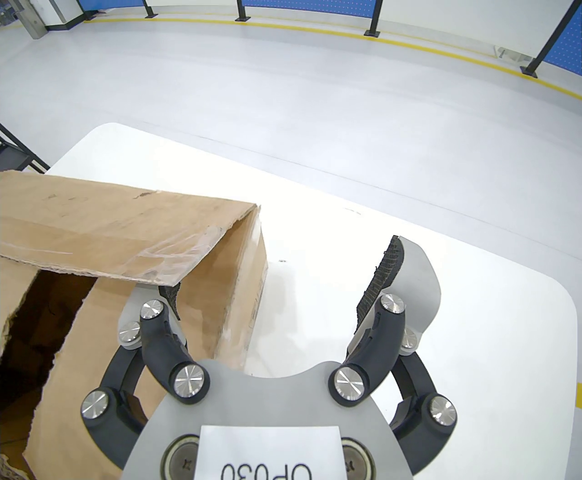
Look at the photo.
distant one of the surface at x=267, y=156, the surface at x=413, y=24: the surface at x=413, y=24
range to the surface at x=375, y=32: 1.92 m
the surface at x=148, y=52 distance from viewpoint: 2.06 m
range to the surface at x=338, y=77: 1.65 m
